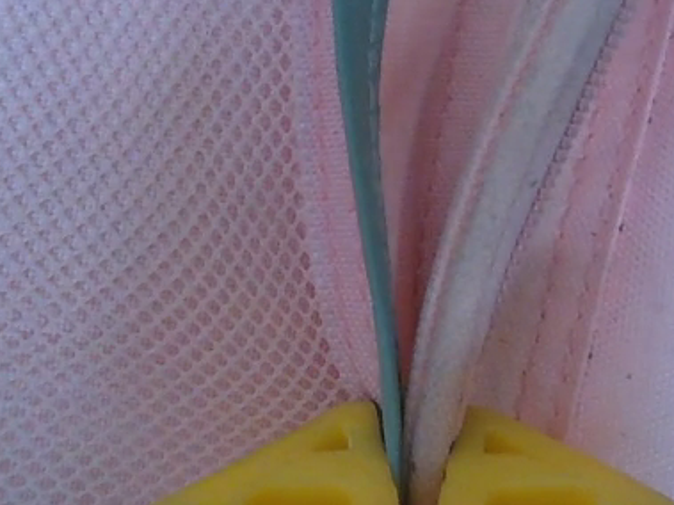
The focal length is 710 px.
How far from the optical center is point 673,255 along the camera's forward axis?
96mm

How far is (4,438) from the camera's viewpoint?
9.7cm

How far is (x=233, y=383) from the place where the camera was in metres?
0.10

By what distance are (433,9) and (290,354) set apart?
52mm

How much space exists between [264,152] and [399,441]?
4.3 cm

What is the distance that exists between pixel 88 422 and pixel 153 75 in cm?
4.7

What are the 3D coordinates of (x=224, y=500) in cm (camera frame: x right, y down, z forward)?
(-1.1, 2.4, 7.1)

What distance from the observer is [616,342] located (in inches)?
3.86

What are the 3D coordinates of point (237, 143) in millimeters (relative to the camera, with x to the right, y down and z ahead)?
(-14, -15, 98)

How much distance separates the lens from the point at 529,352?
10.0cm

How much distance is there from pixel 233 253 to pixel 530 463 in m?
0.05

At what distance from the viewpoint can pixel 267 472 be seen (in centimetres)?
7.6

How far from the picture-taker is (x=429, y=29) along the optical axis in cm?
9.7

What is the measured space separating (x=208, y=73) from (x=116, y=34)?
0.044 ft

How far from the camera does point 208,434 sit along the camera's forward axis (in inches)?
3.88

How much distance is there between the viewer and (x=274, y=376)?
0.10 m

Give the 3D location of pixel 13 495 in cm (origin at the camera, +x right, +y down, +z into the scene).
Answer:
(-4.2, 3.1, 9.7)

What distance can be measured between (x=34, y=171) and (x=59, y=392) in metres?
0.03
